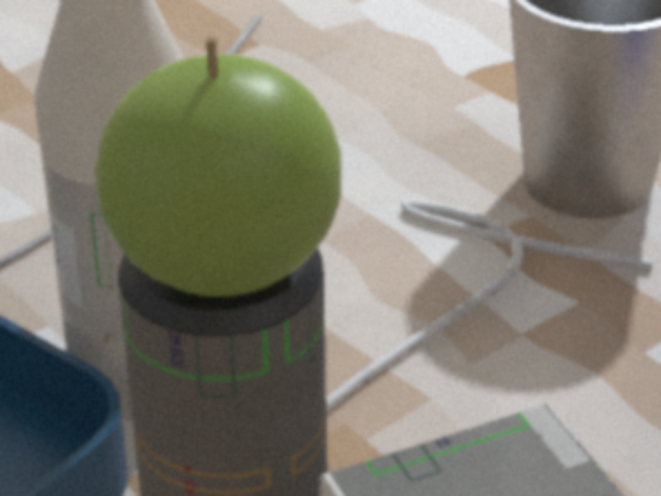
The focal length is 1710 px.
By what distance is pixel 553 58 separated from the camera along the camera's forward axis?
74.3cm

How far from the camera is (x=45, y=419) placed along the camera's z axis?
68.5 cm

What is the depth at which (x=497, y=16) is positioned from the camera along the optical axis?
0.949 m

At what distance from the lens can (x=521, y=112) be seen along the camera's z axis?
0.786 m
